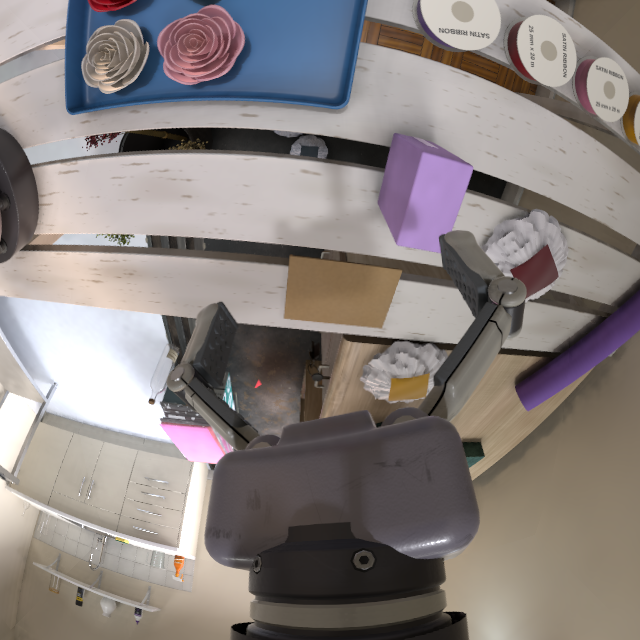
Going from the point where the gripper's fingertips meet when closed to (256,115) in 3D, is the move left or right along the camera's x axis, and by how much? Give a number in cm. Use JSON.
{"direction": "left", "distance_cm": 6.6}

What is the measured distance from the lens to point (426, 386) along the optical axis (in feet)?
1.593

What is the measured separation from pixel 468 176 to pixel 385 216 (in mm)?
96

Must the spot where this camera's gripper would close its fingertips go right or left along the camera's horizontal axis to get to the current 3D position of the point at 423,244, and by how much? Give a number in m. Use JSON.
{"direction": "right", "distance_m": 0.083}

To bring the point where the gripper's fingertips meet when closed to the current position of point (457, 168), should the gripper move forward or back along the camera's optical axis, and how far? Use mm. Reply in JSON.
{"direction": "forward", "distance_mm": 79}

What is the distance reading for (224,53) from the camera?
19.6 centimetres

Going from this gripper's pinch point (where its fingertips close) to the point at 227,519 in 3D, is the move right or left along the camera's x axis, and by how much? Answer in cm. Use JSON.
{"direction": "left", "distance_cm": 2.2}

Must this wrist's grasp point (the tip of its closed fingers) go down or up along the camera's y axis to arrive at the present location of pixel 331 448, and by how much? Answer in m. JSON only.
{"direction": "down", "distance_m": 0.040}

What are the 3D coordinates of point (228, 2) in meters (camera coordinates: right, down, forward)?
(-0.084, -0.291, 0.179)

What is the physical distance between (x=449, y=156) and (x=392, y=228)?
8.2 centimetres

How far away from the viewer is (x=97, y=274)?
0.379 meters

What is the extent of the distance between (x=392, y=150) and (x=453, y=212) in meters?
0.099

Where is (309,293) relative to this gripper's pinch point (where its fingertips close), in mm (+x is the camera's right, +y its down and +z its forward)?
(-18, -18, 278)

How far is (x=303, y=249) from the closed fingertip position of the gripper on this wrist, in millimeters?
1105

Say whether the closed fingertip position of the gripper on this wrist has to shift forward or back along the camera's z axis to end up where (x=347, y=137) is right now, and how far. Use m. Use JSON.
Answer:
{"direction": "forward", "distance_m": 0.152}

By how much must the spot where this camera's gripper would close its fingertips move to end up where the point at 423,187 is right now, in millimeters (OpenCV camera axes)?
(75, -85, 91)

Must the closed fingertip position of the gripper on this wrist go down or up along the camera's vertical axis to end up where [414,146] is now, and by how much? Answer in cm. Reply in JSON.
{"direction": "up", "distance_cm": 12.1}

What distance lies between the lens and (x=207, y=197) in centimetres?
32.0

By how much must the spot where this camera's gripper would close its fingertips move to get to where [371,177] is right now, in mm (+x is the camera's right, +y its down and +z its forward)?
(50, -134, 181)

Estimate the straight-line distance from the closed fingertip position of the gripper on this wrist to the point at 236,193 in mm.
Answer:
245
